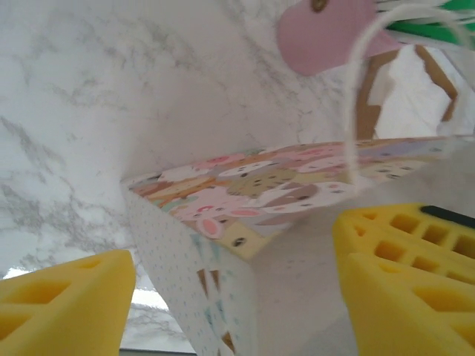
> Should the arm shift up or down, in the image from its camera, to be aimed at the white loop handle? Format: JSON
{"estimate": "up"}
> What advance is still needed to bring the fingertips level with the white loop handle, in cm? Format: JSON
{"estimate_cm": 27.2}
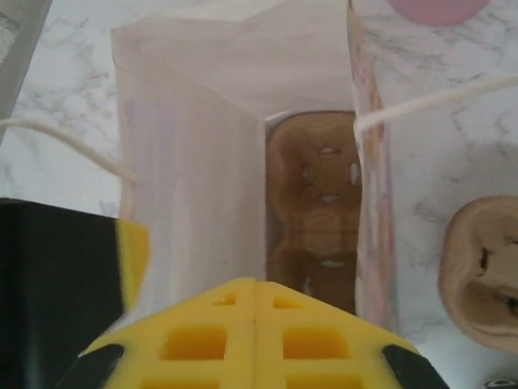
> What advance is still needed to bring the fingertips level with the brown pulp cup carrier near (515, 274), in cm? Format: JSON
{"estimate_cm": 17.6}
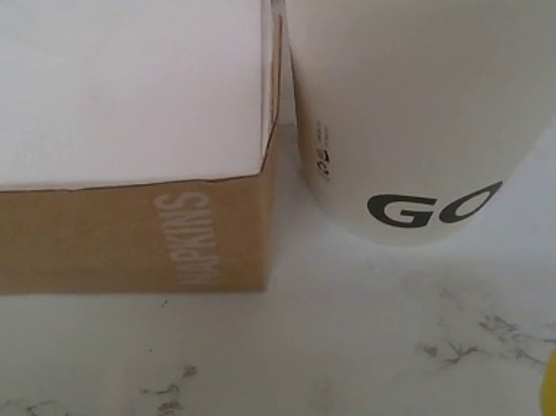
> What advance is still needed to bring the fingertips level with the white napkin near (38, 23), in cm? Format: JSON
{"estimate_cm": 11.0}
